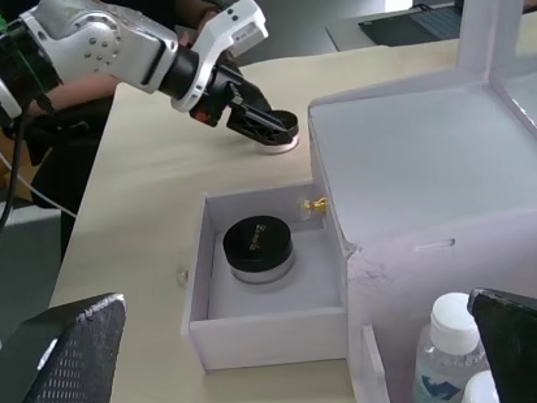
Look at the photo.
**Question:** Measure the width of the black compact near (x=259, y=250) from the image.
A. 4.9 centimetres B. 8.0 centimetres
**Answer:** A.

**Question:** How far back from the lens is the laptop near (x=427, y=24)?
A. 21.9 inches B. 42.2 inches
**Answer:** B.

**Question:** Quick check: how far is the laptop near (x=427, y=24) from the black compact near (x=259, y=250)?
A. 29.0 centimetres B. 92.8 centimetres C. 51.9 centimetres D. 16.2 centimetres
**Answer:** B.

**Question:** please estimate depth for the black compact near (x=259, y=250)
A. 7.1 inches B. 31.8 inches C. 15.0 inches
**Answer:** C.

